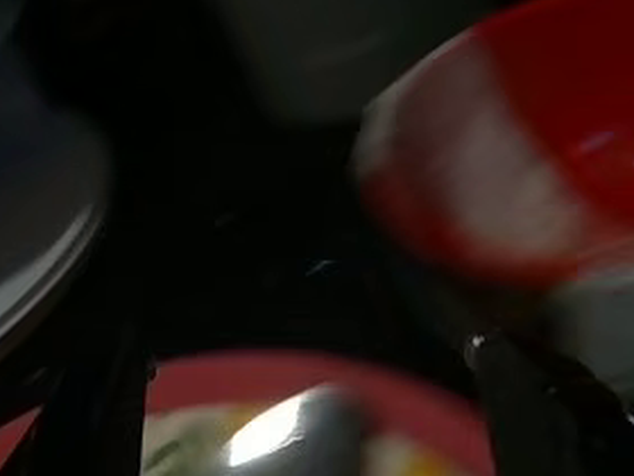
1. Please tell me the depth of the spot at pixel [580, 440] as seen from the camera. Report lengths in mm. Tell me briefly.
In camera coordinates, the spot at pixel [580, 440] has a depth of 83mm.
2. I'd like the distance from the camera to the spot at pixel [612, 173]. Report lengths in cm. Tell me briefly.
The spot at pixel [612, 173] sits 28.8cm from the camera.
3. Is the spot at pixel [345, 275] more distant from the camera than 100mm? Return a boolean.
true
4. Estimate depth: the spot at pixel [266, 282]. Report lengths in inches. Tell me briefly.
The spot at pixel [266, 282] appears at a camera distance of 12.3in.
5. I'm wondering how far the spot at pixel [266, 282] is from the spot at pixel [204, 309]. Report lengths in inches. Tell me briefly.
Straight-line distance, the spot at pixel [204, 309] to the spot at pixel [266, 282]: 0.9in.
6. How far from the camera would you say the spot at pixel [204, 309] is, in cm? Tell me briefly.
Looking through the camera, the spot at pixel [204, 309] is about 31.1cm away.
